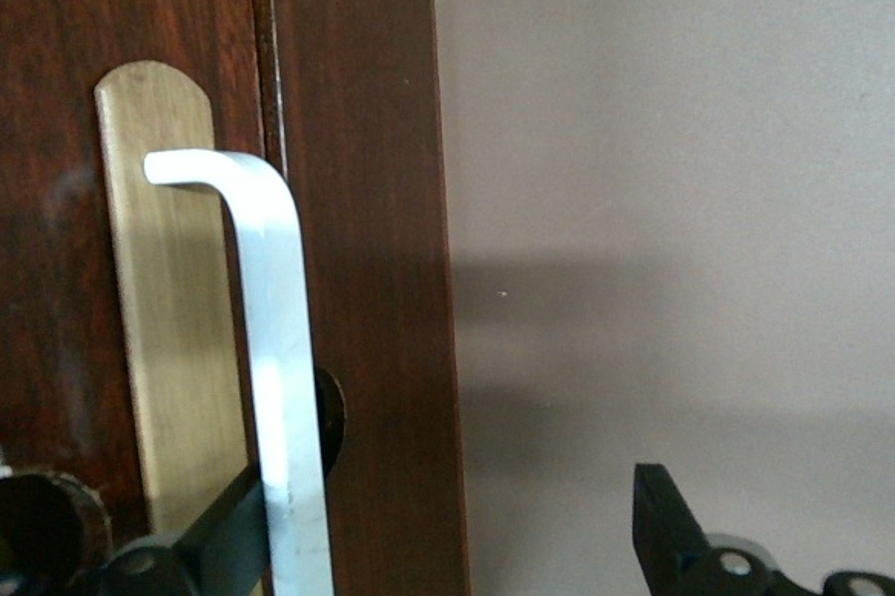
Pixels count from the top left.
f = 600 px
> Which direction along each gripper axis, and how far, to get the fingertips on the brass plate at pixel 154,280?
0.067 m to the left, 0.062 m up, 0.025 m back
